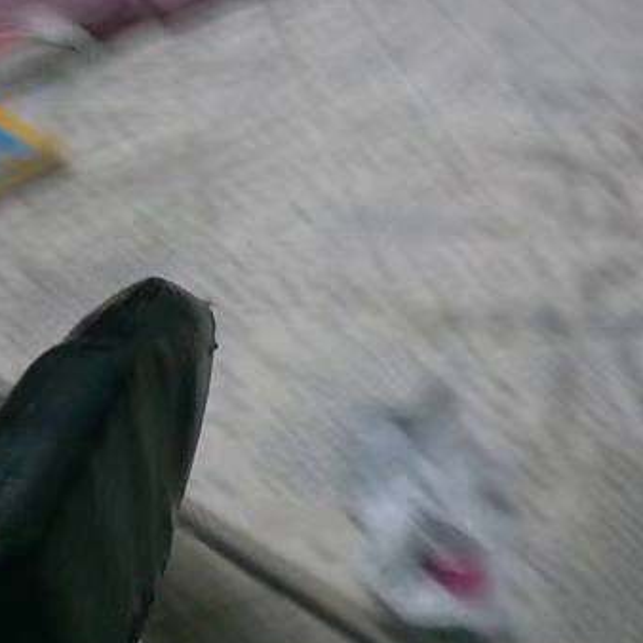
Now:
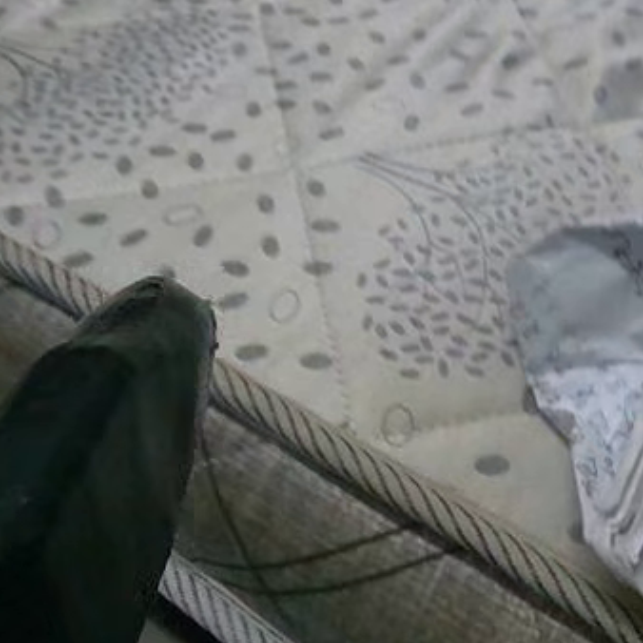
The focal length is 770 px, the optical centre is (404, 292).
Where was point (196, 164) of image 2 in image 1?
hidden
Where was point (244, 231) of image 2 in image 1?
hidden
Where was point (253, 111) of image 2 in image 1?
hidden
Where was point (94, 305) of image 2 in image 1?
hidden
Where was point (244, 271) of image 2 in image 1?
hidden
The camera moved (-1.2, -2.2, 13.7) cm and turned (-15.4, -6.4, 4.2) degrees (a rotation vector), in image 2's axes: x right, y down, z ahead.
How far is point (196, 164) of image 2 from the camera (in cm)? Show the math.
In image 1: hidden, so can't triangulate
Depth ≈ 25.0 cm
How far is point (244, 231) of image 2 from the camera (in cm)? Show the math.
In image 1: hidden, so can't triangulate
Depth ≈ 23.2 cm
